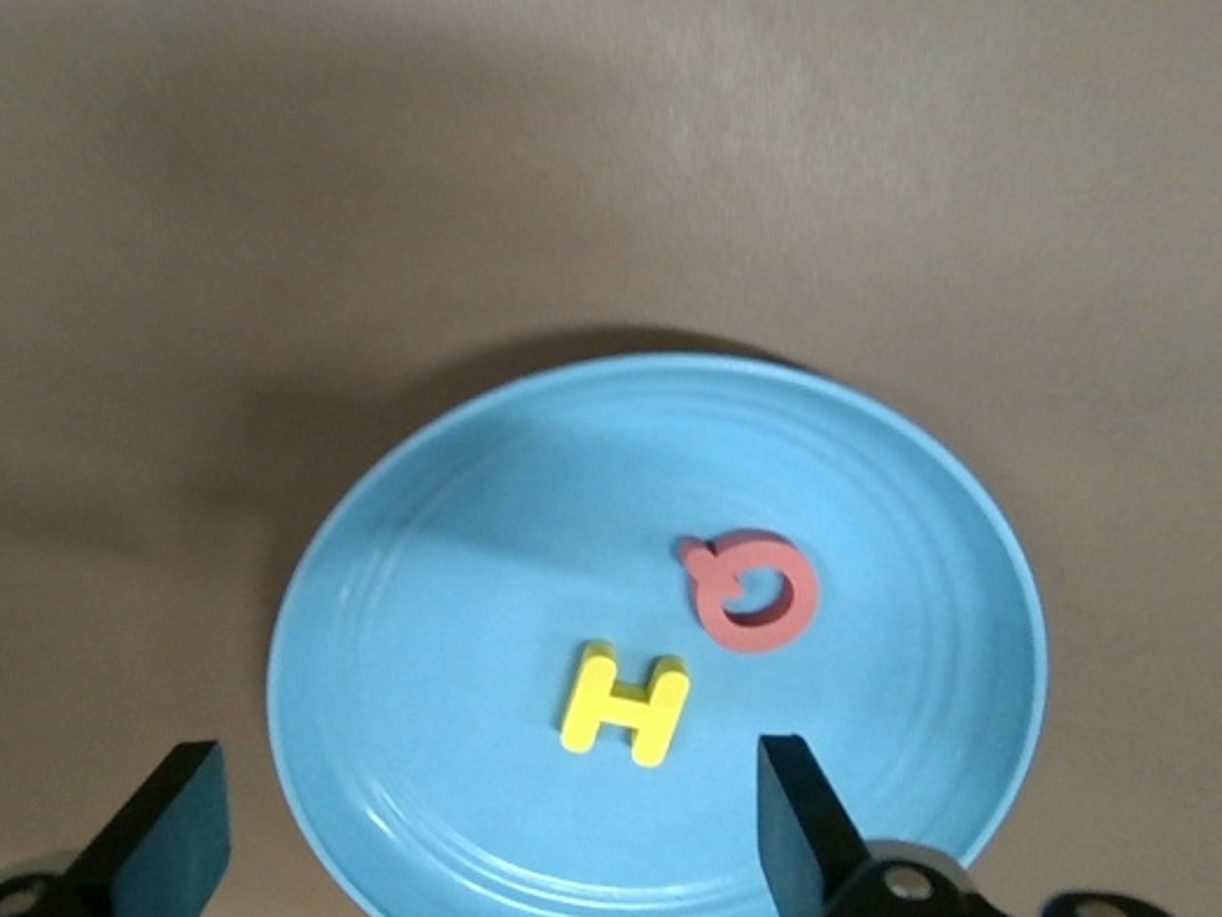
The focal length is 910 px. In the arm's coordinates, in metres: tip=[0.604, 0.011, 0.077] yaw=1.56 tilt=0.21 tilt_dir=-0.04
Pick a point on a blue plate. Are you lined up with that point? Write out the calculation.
Blue plate: pixel (514, 533)
Going straight down, the gripper lands at: (509, 558)
Gap right in the image ≈ 0.001 m
Gap up in the image ≈ 0.008 m
Image right, in the arm's axes = (cos(yaw), sin(yaw)) = (cos(1.56), sin(1.56)) = (0.011, 1.000)
Image up, in the arm's axes = (-sin(yaw), cos(yaw)) = (-1.000, 0.011)
Move = gap right × image right + gap up × image up = 0.001 × (0.011, 1.000) + 0.008 × (-1.000, 0.011) = (-0.008, 0.001) m
New position = tip + move = (0.604, 0.011) + (-0.008, 0.001) = (0.596, 0.012) m
Distance to move = √((-0.008)² + 0.001²) = 0.008 m
Lined up (within 0.02 m)? 0.008 < 0.02, so yes
